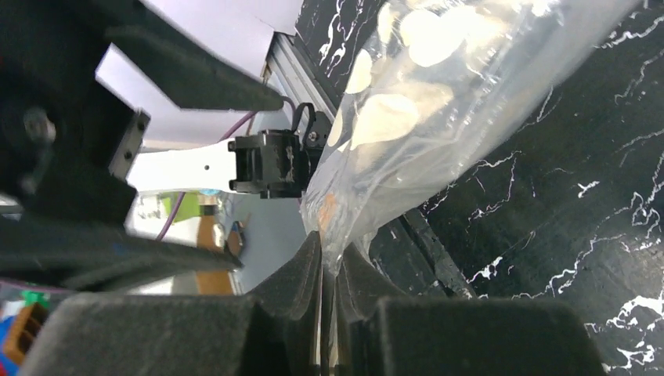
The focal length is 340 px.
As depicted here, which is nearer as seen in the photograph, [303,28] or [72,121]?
[72,121]

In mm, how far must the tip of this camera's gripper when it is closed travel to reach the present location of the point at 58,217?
121

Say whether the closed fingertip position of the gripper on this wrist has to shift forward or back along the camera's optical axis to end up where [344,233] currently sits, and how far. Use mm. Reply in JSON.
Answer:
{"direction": "back", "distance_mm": 19}

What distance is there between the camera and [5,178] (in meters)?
0.137

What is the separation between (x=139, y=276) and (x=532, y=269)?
11.00 inches

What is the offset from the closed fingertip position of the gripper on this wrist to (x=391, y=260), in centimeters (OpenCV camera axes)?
(7.3, 6.4, 25.9)

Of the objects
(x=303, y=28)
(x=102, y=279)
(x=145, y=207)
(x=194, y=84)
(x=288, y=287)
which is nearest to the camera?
(x=288, y=287)

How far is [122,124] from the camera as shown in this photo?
0.627ft

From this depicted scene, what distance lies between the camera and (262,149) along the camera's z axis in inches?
15.41

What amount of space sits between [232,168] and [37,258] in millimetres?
280

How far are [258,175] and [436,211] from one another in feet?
0.657

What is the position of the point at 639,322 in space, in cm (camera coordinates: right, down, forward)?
(20.0, 8.5, 21.9)

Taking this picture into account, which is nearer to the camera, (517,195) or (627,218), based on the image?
(627,218)

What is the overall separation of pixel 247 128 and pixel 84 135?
0.605 metres

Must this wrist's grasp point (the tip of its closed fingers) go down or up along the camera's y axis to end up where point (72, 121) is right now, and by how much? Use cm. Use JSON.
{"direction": "up", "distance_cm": 5.2}

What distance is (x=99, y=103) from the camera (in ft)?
0.582

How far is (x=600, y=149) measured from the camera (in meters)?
0.235

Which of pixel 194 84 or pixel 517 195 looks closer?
pixel 194 84

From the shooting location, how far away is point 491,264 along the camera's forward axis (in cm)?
30.2

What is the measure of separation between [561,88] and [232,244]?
0.756 meters

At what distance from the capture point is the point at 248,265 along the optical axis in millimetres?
798

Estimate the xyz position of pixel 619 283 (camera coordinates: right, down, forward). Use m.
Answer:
(0.194, 0.062, 0.227)

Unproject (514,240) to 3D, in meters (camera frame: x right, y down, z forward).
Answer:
(0.154, 0.042, 0.285)

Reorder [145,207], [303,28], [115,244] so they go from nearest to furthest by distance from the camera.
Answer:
[115,244], [303,28], [145,207]

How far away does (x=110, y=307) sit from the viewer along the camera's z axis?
0.033 metres

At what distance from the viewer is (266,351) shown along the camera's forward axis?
0.048m

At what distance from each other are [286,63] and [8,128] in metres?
0.535
